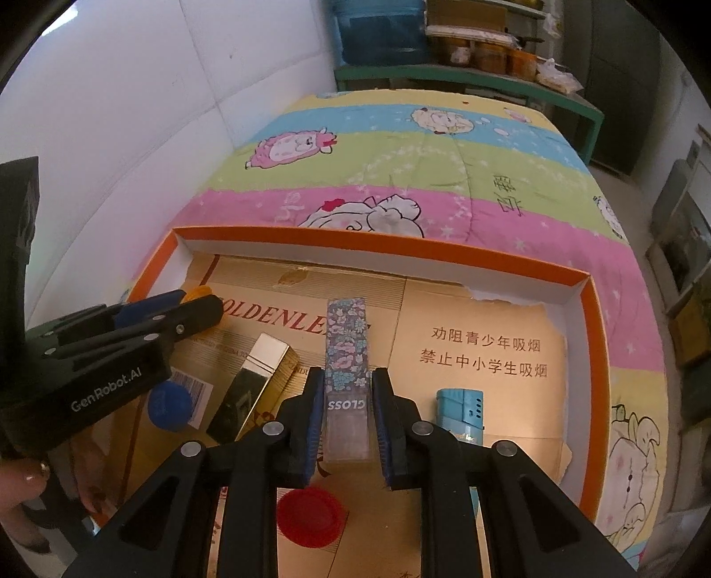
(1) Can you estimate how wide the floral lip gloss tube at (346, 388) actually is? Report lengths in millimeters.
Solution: Approx. 19 mm.
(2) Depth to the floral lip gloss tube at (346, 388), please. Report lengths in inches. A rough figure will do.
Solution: Approx. 4 in.
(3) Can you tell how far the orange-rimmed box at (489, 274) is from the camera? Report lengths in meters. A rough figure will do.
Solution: Approx. 0.14 m.
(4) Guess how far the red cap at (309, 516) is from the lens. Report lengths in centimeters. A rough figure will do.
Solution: Approx. 9 cm.
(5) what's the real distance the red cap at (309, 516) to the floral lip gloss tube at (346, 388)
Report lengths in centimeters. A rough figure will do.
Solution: Approx. 6 cm.
